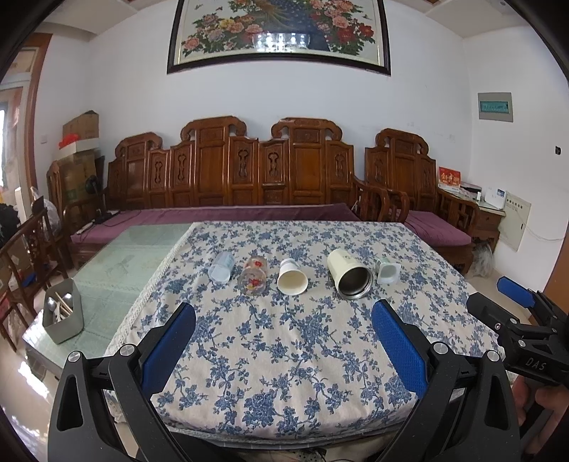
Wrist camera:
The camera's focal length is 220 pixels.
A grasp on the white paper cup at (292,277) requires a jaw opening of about 7.1 cm.
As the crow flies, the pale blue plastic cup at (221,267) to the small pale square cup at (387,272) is 43.4 cm.
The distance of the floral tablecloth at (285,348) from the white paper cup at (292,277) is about 17.6 cm.
